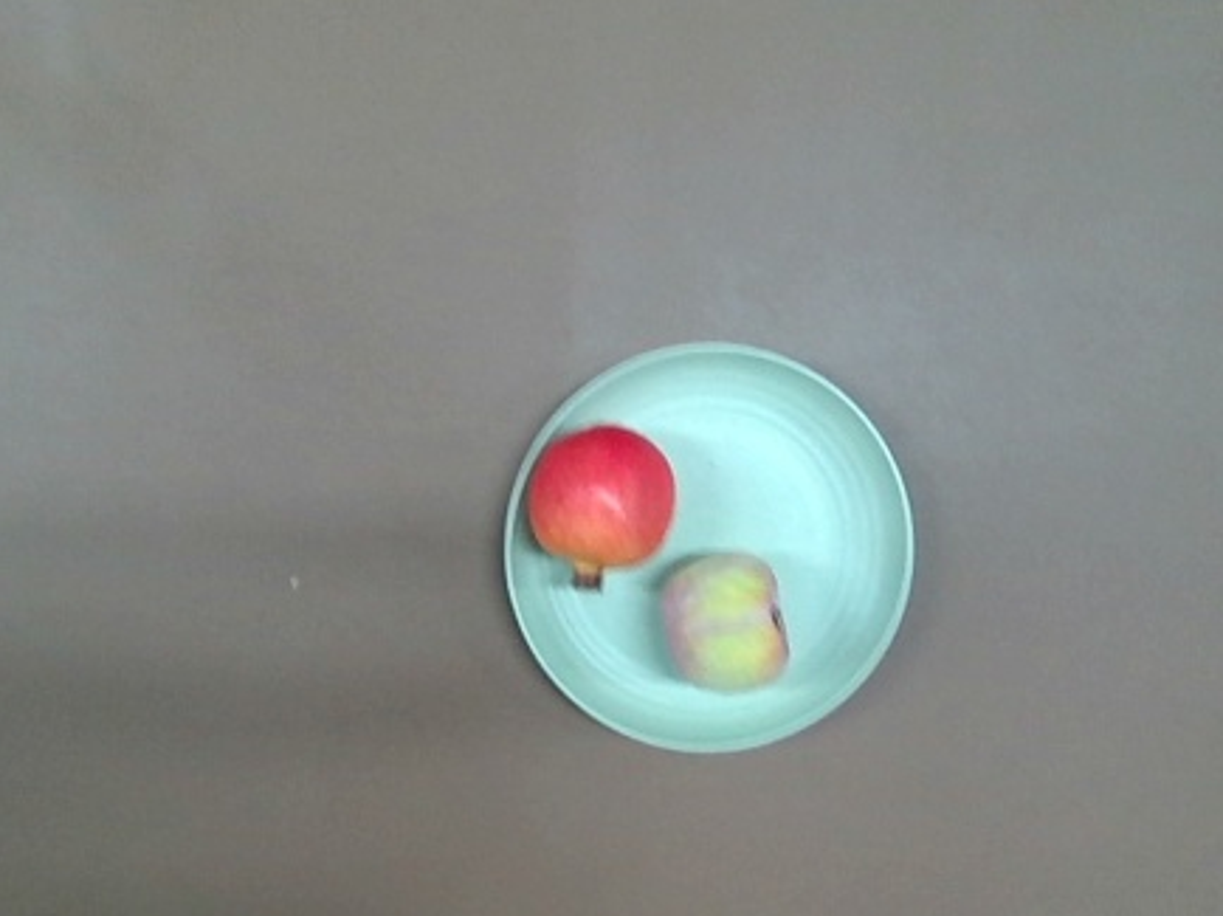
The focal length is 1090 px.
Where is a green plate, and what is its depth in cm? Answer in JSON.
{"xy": [787, 474], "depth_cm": 61.3}
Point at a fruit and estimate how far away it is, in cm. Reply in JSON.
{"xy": [601, 489], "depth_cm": 55.6}
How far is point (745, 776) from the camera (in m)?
0.64
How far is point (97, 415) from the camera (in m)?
0.62
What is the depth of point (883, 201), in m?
0.59
